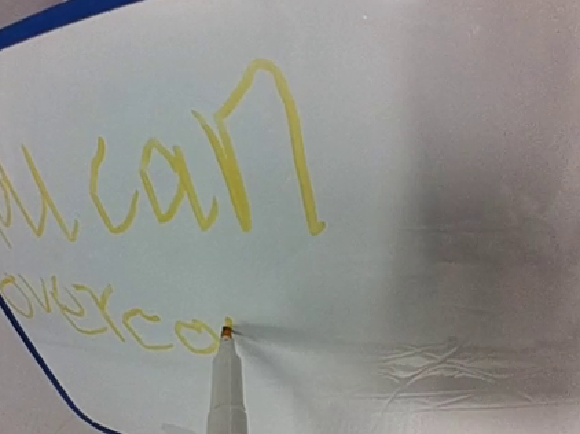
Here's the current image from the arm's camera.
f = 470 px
| the point at (x=25, y=136) farther than the marker near (x=221, y=422) by | 0.02 m |
| the point at (x=469, y=8) depth from viewpoint | 0.07 m |
| distance from camera to the point at (x=72, y=242) | 0.15 m |
